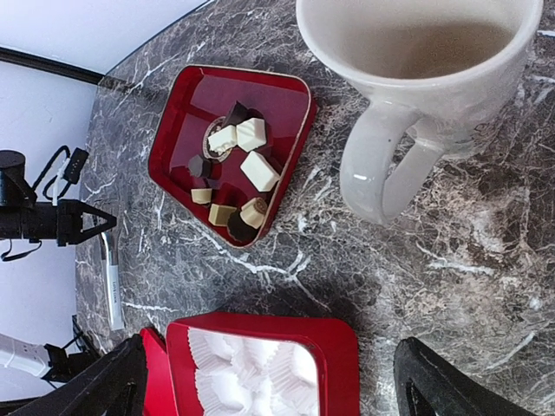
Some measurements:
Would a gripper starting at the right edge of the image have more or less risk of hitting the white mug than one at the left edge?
more
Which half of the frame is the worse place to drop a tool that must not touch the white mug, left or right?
right
